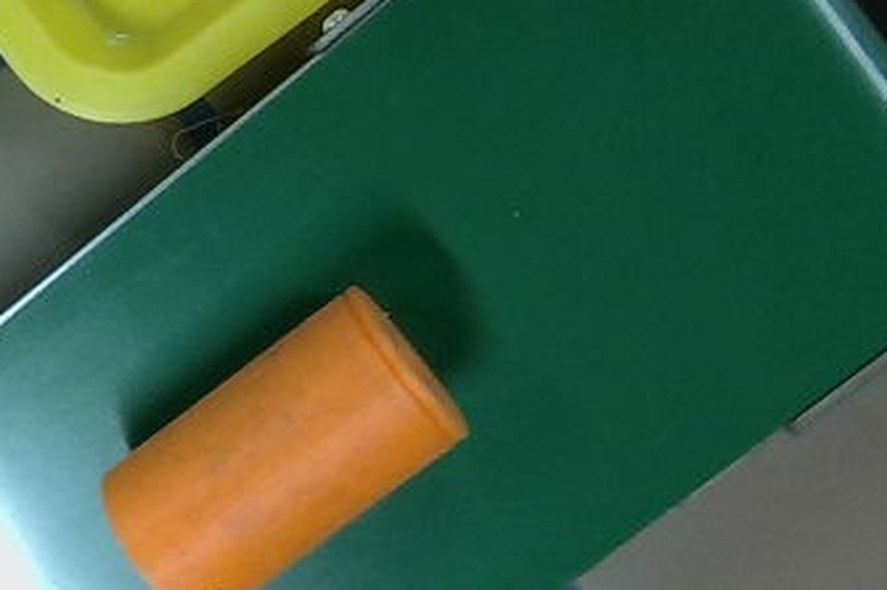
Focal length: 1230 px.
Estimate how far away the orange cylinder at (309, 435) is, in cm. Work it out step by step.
Actual size: about 8.6 cm
Endpoints: (135, 566), (417, 355)
Apparent size = sqrt((417 - 135)^2 + (566 - 355)^2) = 352 px
Distance from the camera = focal length * actual size / apparent size = 1230 * 8.6 / 352 = 30.1 cm
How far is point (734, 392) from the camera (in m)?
0.319
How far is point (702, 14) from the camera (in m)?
0.303
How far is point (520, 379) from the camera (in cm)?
32.1
